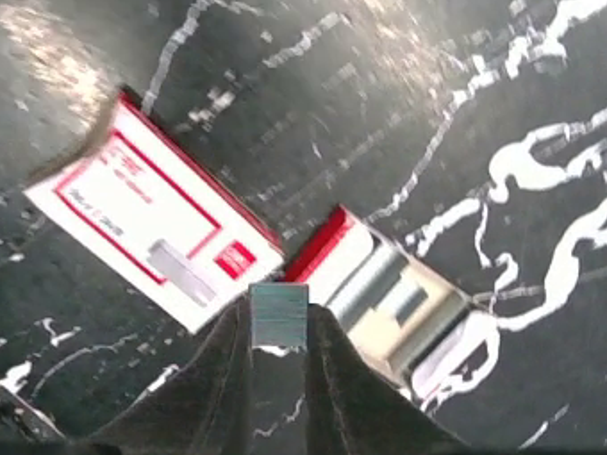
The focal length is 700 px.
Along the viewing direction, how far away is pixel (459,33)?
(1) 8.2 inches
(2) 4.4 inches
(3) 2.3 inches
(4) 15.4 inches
1
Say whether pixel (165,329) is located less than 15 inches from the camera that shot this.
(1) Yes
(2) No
1
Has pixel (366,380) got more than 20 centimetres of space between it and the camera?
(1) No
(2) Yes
1
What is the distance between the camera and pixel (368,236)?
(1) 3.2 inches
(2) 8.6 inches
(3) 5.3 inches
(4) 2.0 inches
2
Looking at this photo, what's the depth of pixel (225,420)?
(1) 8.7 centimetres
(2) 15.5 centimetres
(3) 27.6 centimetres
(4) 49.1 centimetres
1
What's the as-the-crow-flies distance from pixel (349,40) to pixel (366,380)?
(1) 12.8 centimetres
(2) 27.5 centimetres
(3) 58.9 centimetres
1
